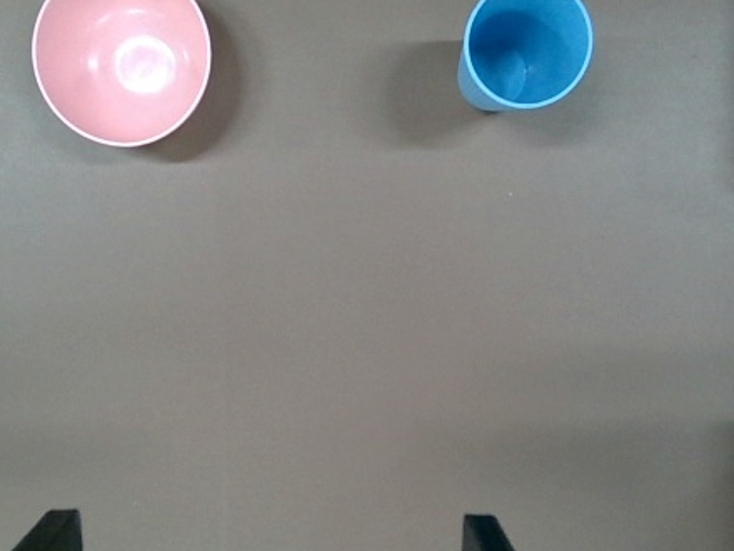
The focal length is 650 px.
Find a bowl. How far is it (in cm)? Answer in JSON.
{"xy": [122, 49], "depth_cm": 51.8}
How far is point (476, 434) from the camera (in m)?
0.559
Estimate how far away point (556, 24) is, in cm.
44.7
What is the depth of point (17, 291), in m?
0.559
